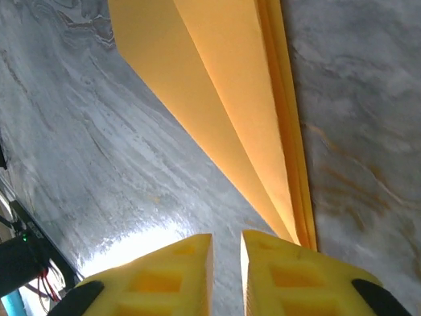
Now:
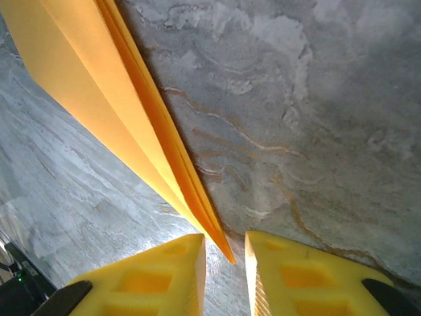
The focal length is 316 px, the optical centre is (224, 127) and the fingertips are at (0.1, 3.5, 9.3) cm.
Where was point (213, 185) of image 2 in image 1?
[324, 217]
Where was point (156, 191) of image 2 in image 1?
[250, 205]
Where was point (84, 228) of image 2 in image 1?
[128, 213]
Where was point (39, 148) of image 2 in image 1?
[96, 128]
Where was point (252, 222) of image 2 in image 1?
[359, 259]
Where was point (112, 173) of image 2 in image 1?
[191, 175]
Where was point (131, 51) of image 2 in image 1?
[283, 77]
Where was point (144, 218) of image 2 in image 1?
[217, 224]
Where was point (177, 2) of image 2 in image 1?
[349, 54]
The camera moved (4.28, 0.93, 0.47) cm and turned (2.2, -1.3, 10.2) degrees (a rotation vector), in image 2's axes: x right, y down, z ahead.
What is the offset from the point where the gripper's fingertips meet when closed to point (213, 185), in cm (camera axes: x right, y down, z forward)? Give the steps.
Match in image 1: (324, 217)
Lens distortion: small
Without the rotation = (324, 217) rotated by (-2.2, 1.3, -10.2) degrees = (349, 211)
Shift in x = 349 - 213 = 136 px
Pixels from centre = 349 - 224 = 125 px
Depth = (focal length × move right - pixels from centre × move ahead) / shift = (316 × 4.28 - 125 × 0.47) / 136 = (1352.48 - 58.75) / 136 = 1293.73 / 136 = 9.5 cm
Right of the camera = (x - centre x) × depth / focal length = (213 - 224) × 9.5 / 316 = -0.3 cm
Down from the camera = (y - centre y) × depth / focal length = (185 - 127) × 9.5 / 316 = 1.7 cm
Offset = (right, down, depth) - fingertips = (-0.3, 1.7, 9.5) - (0.1, 3.5, 9.3) = (-0.4, -1.8, 0.2) cm
Between the fingers? maybe
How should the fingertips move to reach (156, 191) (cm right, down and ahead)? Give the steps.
Match in image 1: (250, 205)
Lens distortion: small
Without the rotation = (250, 205) rotated by (-2.2, 1.3, -10.2) degrees = (272, 212)
Shift in x = 272 - 156 = 116 px
Pixels from centre = 272 - 224 = 48 px
Depth = (focal length × move right - pixels from centre × move ahead) / shift = (316 × 4.28 - 48 × 0.47) / 116 = (1352.48 - 22.56) / 116 = 1329.92 / 116 = 11.5 cm
Right of the camera = (x - centre x) × depth / focal length = (156 - 224) × 11.5 / 316 = -2.5 cm
Down from the camera = (y - centre y) × depth / focal length = (191 - 127) × 11.5 / 316 = 2.3 cm
Offset = (right, down, depth) - fingertips = (-2.5, 2.3, 11.5) - (0.1, 3.5, 9.3) = (-2.6, -1.2, 2.2) cm
Between the fingers? no
